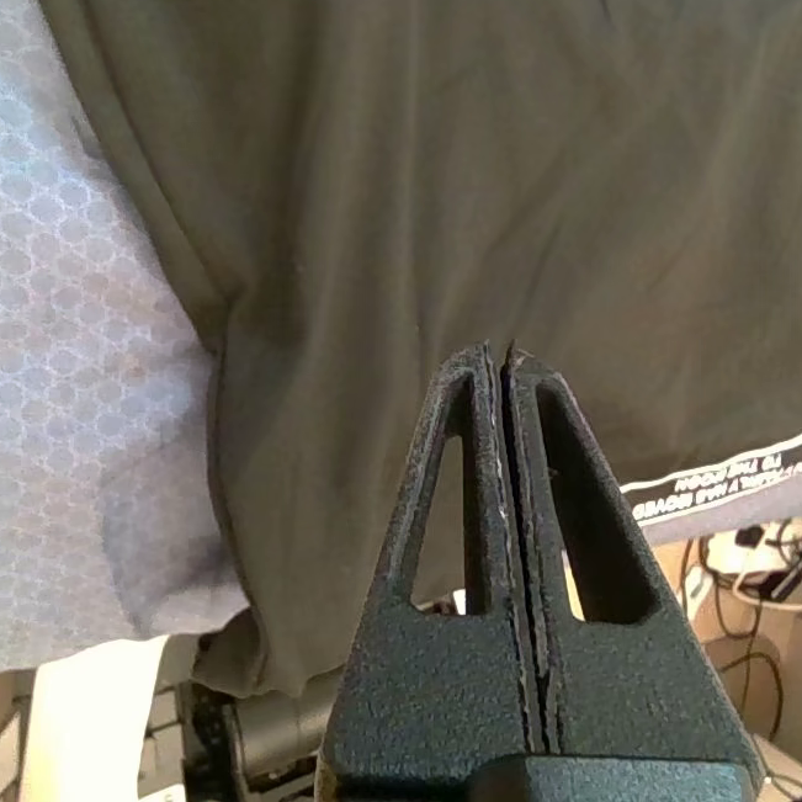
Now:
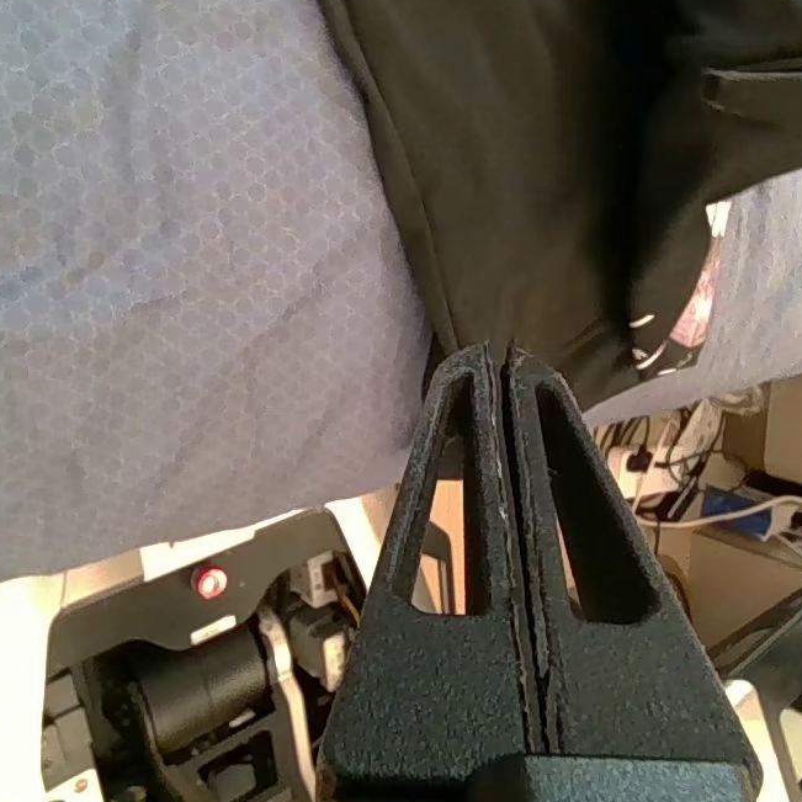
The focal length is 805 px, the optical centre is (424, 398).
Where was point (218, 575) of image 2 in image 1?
hidden
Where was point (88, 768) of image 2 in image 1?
[177, 782]
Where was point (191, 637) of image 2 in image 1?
hidden
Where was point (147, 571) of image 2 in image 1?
hidden
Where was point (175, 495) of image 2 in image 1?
hidden
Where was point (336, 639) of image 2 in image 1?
hidden
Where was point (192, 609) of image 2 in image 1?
hidden
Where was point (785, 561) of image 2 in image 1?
out of view
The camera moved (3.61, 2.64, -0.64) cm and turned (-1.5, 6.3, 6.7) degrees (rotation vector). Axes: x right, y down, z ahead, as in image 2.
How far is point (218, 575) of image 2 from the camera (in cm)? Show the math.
Match in image 1: hidden, so can't triangulate
Estimated depth ~ 67.5 cm
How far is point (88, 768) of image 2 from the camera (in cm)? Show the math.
Match in image 1: (177, 782)
Lens distortion: small
Corrected for the turn = (177, 782) rotated by (1.5, -6.3, -6.7) degrees = (128, 802)
Shift in x = 128 - 88 = 40 px
Pixels from centre = 128 - 424 = -296 px
Depth = (focal length * move right - pixels from centre * move ahead) / shift = (805 * 3.61 - (-296) * (-0.64)) / 40 = (2906.05 - 189.44) / 40 = 2716.61 / 40 = 67.9 cm
